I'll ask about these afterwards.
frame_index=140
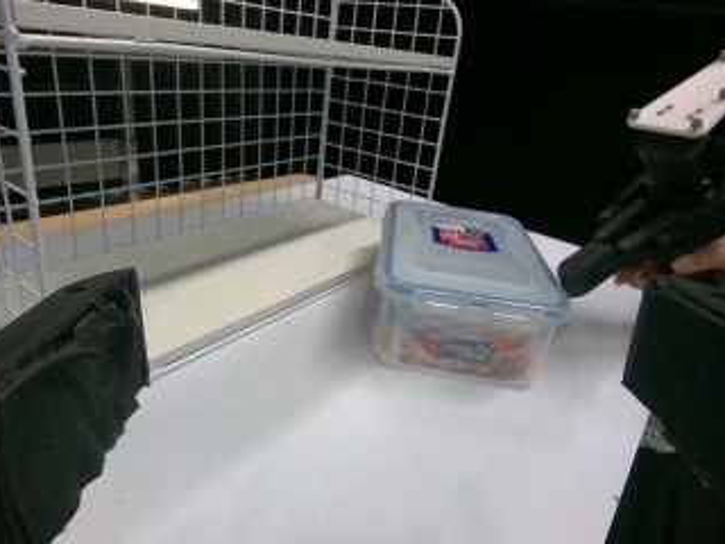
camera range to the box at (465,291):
31.5 cm
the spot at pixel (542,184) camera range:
112.4 cm
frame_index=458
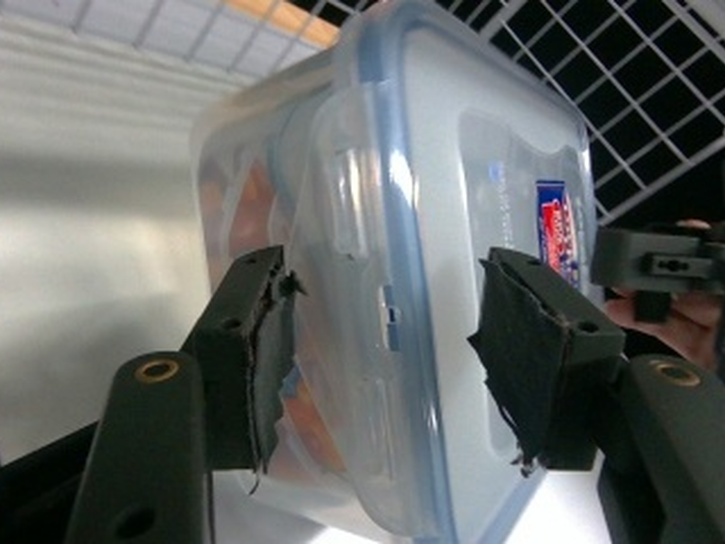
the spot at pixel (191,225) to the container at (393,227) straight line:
10.7 cm
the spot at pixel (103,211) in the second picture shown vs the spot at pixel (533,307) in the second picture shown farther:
the spot at pixel (103,211) in the second picture shown
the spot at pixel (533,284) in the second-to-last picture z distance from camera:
33.9 cm
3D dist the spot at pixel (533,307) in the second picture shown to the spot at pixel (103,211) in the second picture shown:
13.1 cm
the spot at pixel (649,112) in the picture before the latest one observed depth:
33.9 cm
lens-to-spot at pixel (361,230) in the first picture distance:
55.5 cm
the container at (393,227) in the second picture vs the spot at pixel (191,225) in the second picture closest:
the container at (393,227) in the second picture
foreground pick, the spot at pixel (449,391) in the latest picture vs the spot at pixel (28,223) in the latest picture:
the spot at pixel (449,391) in the latest picture
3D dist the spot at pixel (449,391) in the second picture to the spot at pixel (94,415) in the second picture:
8.5 cm
